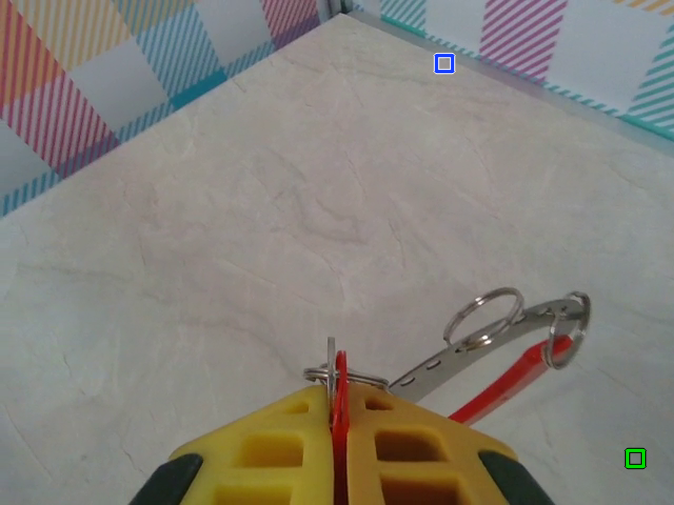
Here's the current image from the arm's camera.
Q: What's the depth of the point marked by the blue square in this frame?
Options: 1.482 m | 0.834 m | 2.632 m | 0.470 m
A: 0.470 m
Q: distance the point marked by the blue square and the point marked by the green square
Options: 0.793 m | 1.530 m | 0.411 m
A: 0.411 m
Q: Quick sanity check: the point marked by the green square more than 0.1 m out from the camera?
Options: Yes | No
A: Yes
